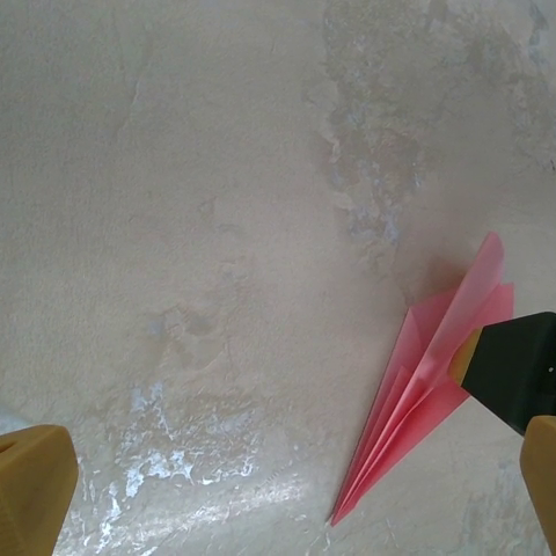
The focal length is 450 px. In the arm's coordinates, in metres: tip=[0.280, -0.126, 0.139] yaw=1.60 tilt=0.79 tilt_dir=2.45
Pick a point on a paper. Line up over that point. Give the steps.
Paper: at (416, 396)
Where the gripper would land: (134, 378)
Gap right in the picture ≈ 0.174 m
Gap up in the picture ≈ -0.021 m
Picture right, in the arm's axes = (cos(yaw), sin(yaw)) = (cos(1.60), sin(1.60)) = (-0.029, 1.000)
Picture up, in the arm's axes = (-sin(yaw), cos(yaw)) = (-1.000, -0.029)
Move = gap right × picture right + gap up × picture up = 0.174 × (-0.029, 1.000) + (-0.021) × (-1.000, -0.029) = (0.016, 0.175) m
Goal = tip + move = (0.280, -0.126) + (0.016, 0.175) = (0.296, 0.049) m
Length of the move = √(0.016² + 0.175²) = 0.176 m
Lined up already (within 0.02 m)? 0.176 ≥ 0.02, so no
